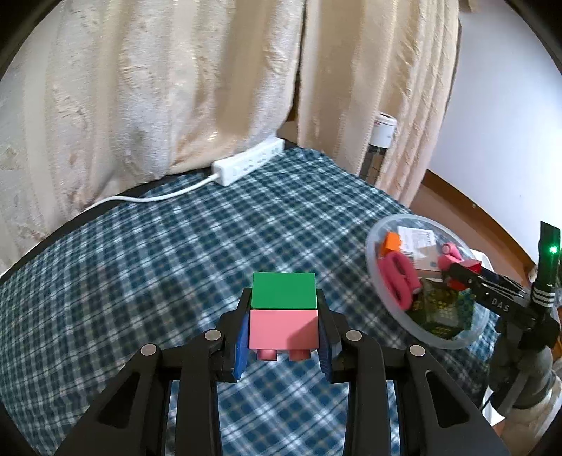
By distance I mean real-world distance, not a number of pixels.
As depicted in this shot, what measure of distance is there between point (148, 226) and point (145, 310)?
5.84 inches

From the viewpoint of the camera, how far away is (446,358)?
0.572 ft

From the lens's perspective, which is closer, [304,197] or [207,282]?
[207,282]

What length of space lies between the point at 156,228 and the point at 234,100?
0.268m

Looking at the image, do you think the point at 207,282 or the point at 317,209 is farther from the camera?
the point at 317,209

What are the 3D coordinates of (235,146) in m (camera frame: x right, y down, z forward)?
(-0.081, -0.161, 0.351)

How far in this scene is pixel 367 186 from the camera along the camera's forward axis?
1.360 feet

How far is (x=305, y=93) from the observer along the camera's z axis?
45.3 cm

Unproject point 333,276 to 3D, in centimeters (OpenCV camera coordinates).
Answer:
(6.3, 4.8, 25.8)

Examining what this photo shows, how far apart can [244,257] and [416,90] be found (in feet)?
3.559

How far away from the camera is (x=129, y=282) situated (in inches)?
8.87

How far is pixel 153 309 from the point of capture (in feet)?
0.677

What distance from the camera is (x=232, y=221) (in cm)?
31.6

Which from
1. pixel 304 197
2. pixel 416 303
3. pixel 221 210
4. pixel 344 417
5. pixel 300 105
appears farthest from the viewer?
pixel 300 105

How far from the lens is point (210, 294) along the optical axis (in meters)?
0.230

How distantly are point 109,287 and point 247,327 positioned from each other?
245 mm

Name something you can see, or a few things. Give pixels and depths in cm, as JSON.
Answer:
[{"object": "white power strip", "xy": [248, 161], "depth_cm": 39.6}, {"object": "blue plaid cloth", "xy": [141, 263], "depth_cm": 24.8}, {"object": "green block", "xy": [283, 289], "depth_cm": 10.2}, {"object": "pink brick", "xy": [283, 330], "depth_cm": 9.2}]

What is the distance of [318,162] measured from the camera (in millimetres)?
470
